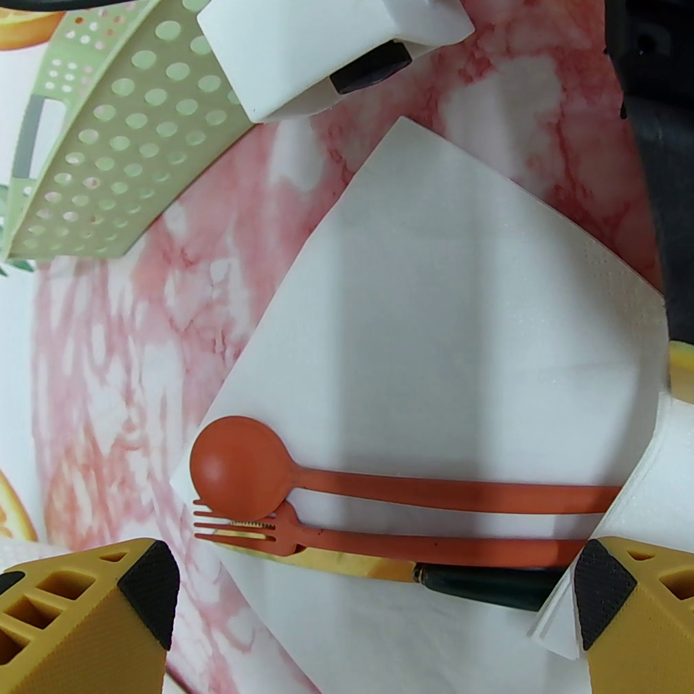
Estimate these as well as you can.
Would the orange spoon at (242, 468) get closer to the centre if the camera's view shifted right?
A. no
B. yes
A
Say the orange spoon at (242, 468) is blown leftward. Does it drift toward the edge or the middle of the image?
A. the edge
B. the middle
A
